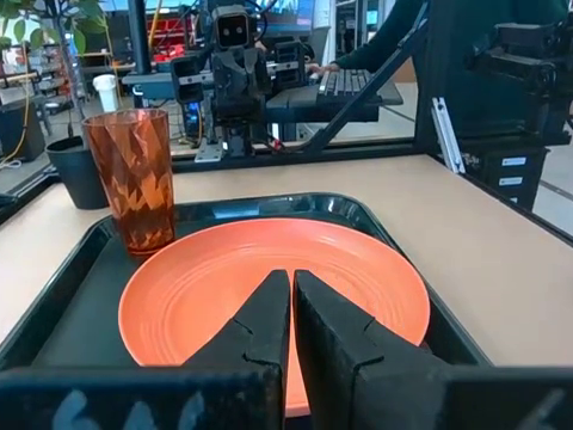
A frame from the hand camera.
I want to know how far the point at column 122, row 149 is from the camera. I'd say 39.7 centimetres.
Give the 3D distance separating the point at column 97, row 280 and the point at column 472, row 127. Straight line: 73.3 centimetres.
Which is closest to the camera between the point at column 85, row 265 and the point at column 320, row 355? Should be the point at column 320, row 355.
